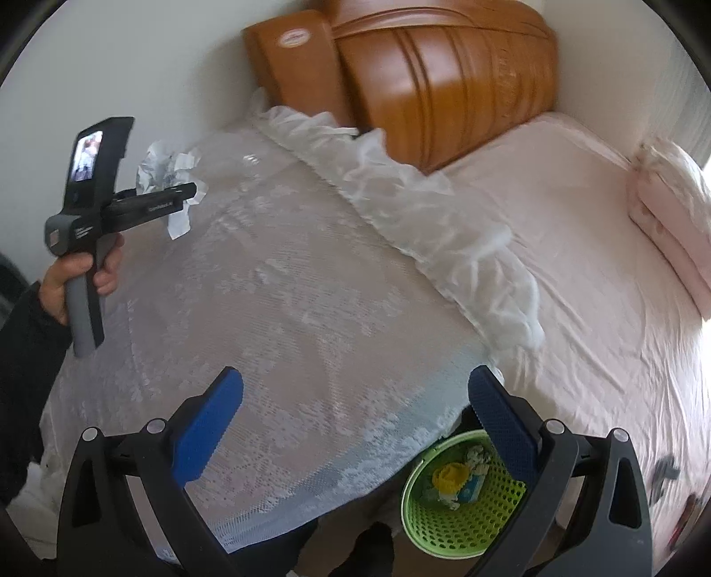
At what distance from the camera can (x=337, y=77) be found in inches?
16.00

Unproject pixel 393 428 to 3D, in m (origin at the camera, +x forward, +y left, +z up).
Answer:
(0.183, -0.028, -0.100)

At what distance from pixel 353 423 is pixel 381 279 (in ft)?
0.39

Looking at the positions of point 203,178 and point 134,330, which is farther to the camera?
point 203,178

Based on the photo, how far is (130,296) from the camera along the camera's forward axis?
263 millimetres

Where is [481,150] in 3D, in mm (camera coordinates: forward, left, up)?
(756, -418, 475)

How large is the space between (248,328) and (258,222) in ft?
0.40

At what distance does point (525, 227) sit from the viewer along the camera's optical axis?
0.61 m

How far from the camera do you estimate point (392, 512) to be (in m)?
0.72

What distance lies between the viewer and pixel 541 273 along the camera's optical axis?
54.8cm

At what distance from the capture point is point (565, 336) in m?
0.47

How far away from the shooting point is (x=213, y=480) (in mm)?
166

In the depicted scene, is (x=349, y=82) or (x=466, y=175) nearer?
(x=349, y=82)

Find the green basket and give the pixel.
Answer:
(449, 528)

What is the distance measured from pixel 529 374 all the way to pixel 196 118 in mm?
841

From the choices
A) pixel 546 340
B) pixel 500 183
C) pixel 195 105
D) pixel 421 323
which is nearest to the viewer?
pixel 421 323

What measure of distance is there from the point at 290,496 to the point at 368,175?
1.038ft

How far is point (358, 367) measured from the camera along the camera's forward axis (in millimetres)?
201
